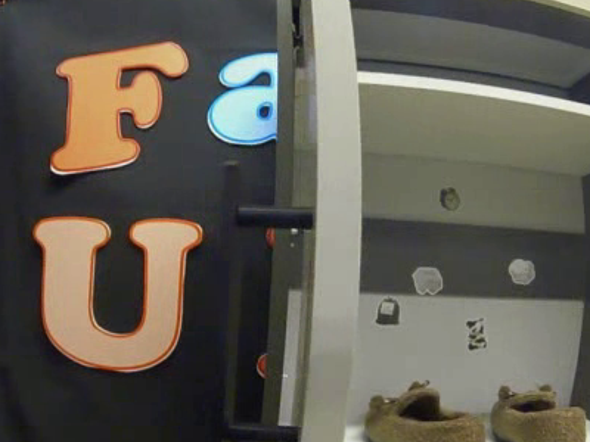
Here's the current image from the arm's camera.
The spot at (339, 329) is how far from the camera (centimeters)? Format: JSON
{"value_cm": 15.4}
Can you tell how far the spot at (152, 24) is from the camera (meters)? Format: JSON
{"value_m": 0.910}
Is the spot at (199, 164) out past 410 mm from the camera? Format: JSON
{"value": true}
